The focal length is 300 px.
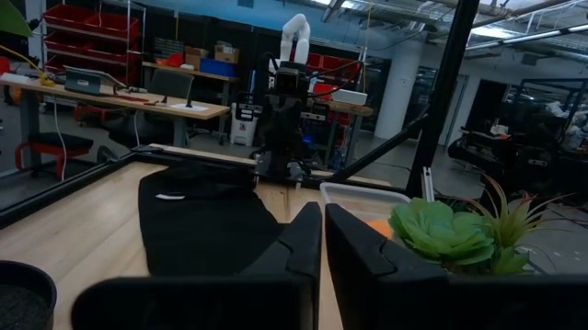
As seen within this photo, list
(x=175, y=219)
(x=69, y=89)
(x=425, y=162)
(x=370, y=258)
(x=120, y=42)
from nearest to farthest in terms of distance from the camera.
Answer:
1. (x=370, y=258)
2. (x=175, y=219)
3. (x=425, y=162)
4. (x=69, y=89)
5. (x=120, y=42)

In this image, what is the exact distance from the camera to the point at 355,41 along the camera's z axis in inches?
185.90

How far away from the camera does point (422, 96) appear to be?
4.78m

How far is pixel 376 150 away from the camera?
2.510ft

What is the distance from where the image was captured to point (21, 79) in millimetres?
2094

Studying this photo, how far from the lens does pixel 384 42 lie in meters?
4.72

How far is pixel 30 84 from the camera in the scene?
2.04 meters

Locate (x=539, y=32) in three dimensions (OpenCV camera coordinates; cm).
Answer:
(336.6, -181.4, 402.8)

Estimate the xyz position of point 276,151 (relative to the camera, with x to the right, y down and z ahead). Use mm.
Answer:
(-45, -35, 769)

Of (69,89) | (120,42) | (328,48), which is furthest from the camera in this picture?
(328,48)

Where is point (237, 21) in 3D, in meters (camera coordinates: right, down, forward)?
(-0.774, -1.982, 4.124)

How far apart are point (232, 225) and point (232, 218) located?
0.089 ft

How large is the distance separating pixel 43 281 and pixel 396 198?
2.362ft

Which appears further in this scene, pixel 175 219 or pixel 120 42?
pixel 120 42

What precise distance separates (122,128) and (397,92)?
396.6 centimetres

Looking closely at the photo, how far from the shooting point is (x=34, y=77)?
2235mm

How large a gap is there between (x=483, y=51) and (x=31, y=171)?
226.44 inches

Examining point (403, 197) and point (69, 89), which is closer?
point (403, 197)

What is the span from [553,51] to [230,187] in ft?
18.70

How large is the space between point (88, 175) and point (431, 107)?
769 mm

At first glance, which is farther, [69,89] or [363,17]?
[363,17]

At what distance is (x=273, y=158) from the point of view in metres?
0.77

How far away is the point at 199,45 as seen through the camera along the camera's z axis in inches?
157.34
